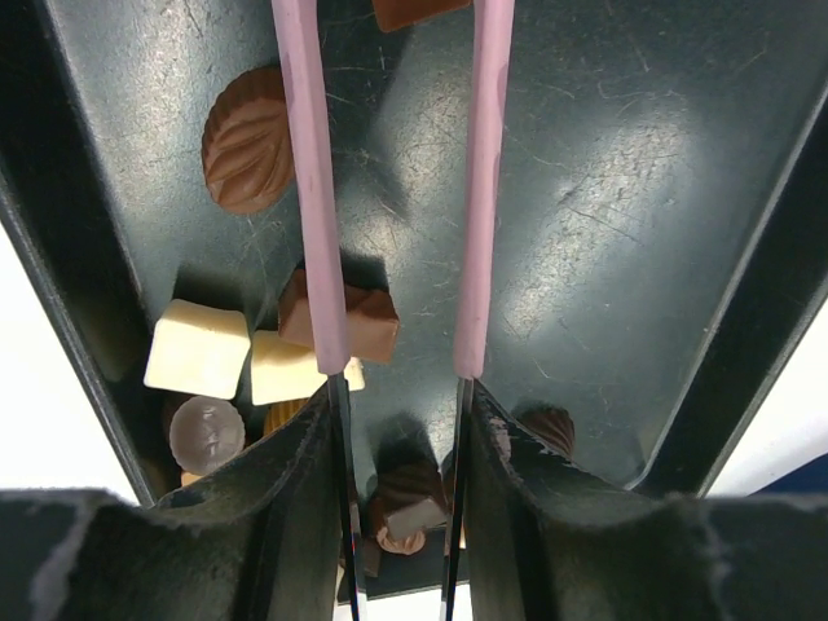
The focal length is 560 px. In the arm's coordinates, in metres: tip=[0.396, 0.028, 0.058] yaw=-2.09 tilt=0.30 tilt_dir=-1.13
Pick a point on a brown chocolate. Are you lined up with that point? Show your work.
Brown chocolate: at (246, 130)
Going straight down, the gripper lands at: (387, 323)
Offset right in the image ≈ -0.032 m
Offset up in the image ≈ 0.060 m
Image right, in the arm's axes = (cos(yaw), sin(yaw)) = (cos(-2.09), sin(-2.09)) = (-0.496, -0.868)
Image up, in the arm's axes = (-sin(yaw), cos(yaw)) = (0.868, -0.496)
Move = offset right · image right + offset up · image up = -0.032 · (-0.496, -0.868) + 0.060 · (0.868, -0.496) = (0.068, -0.002) m
New position = tip + move = (0.396, 0.028) + (0.068, -0.002) = (0.464, 0.026) m
Length of the move = √(0.068² + (-0.002)²) = 0.068 m
Lined up (within 0.02 m)? 0.068 ≥ 0.02, so no
